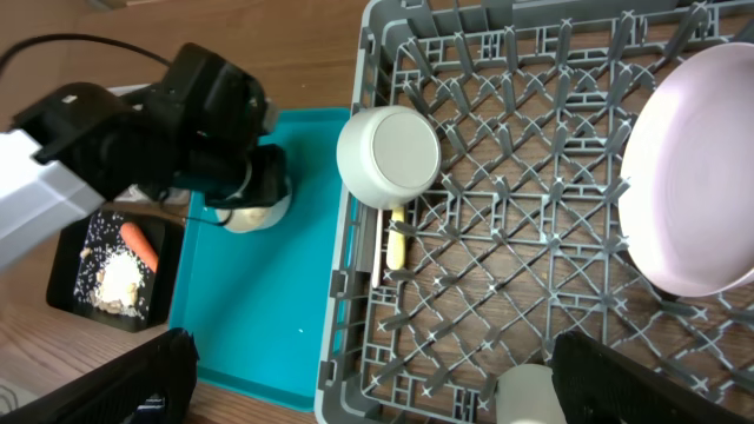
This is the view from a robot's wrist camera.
Operator: Left or right: where is the pinkish-white plate at 687,169 relative to the jaws?
Robot: Right.
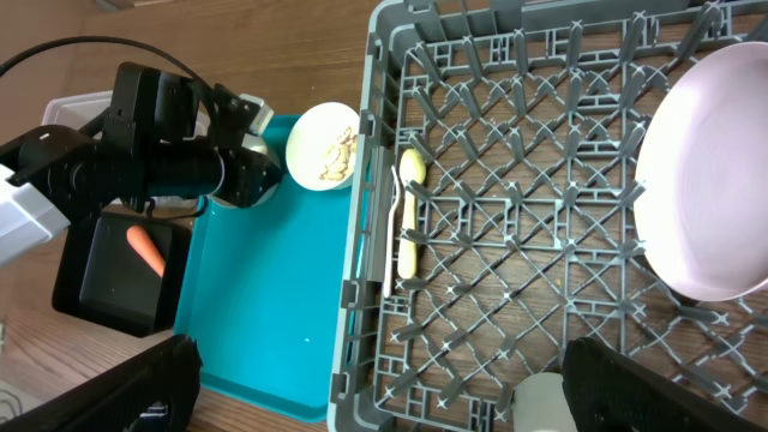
Operator: Left or right: where is the pale yellow utensil at 412,162 relative to the jaws?
Robot: Right.
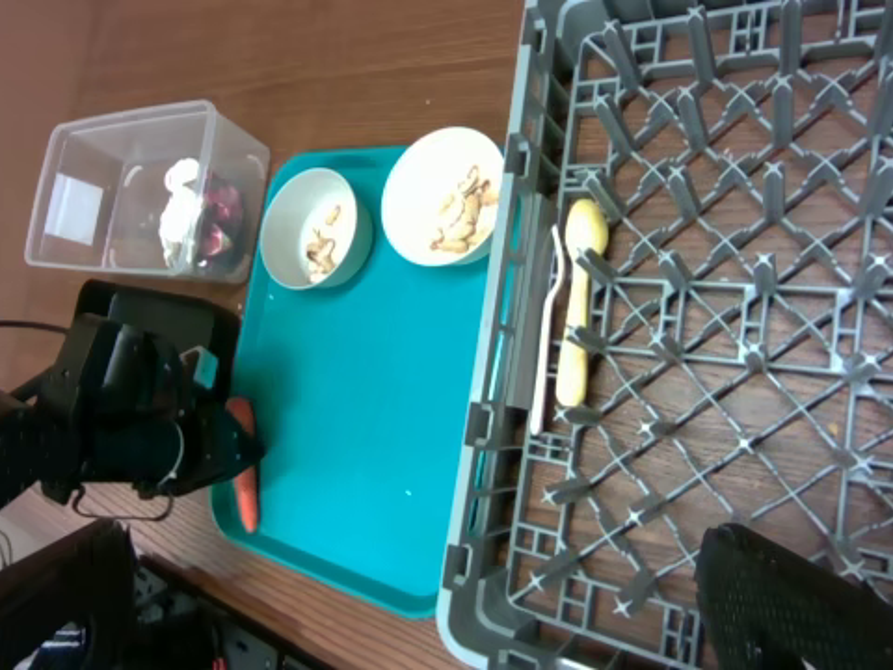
Operator: Left or right: where is the pale yellow utensil at 588,231 relative to the jaws?
Robot: Right.
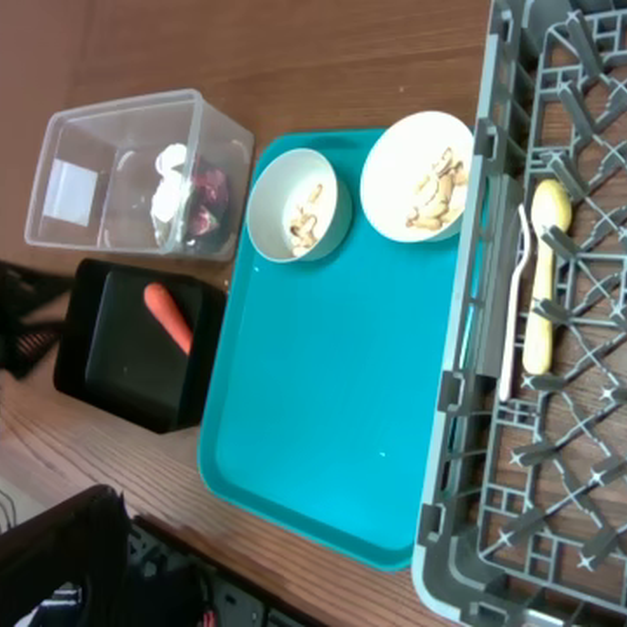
Operator: Left or right: where is the pale yellow utensil at 552,211 relative to the jaws?
Robot: Right.
